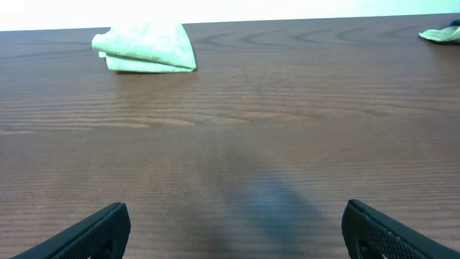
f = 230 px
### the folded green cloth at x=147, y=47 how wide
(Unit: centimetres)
Something like 8.1 cm.

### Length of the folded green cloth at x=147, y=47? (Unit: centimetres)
Looks like 15.3 cm.

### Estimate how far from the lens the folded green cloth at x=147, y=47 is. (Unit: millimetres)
Maybe 378 mm.

